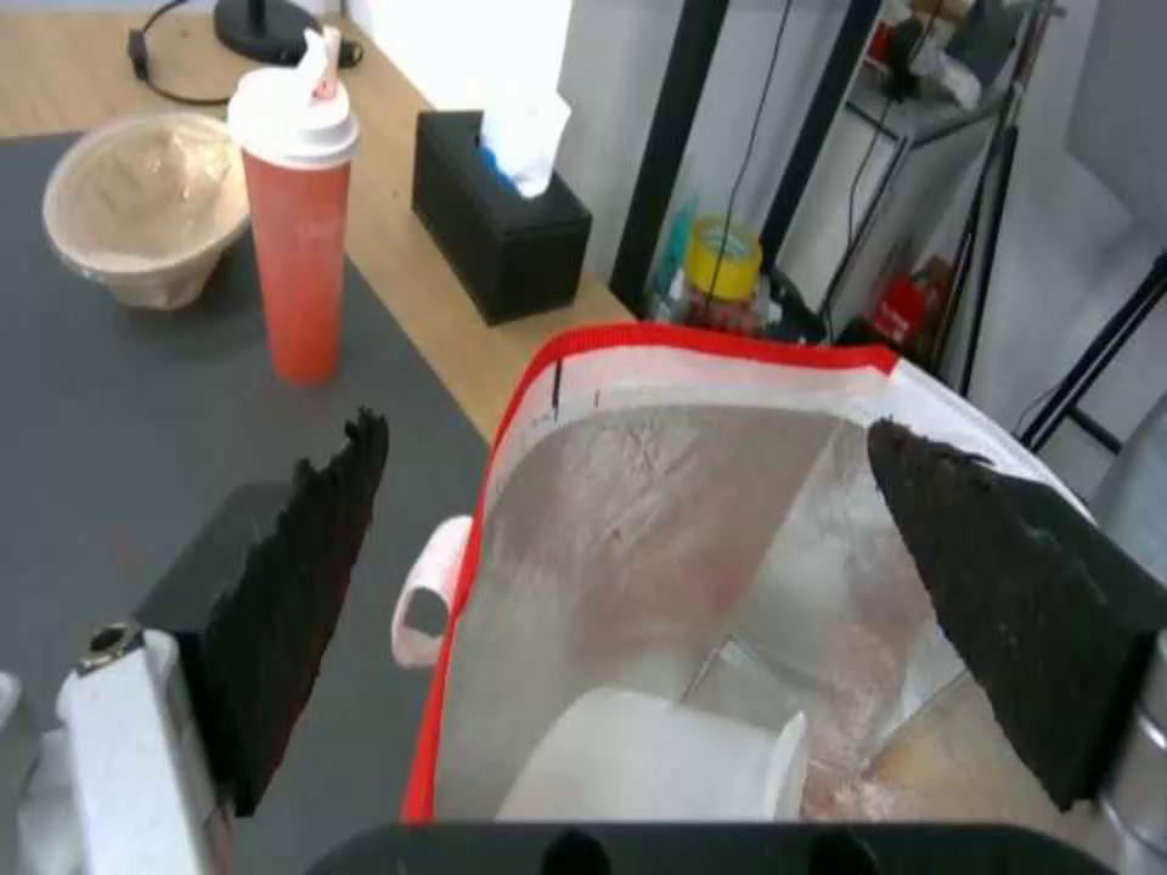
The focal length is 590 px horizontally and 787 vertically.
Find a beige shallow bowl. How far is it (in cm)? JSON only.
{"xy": [134, 204], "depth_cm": 56.0}
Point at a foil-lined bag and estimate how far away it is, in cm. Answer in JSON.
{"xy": [681, 366], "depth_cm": 22.3}
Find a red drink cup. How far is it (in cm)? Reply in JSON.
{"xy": [296, 243], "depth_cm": 45.3}
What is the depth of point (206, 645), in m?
0.07
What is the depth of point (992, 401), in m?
2.43
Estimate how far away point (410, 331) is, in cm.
62.6
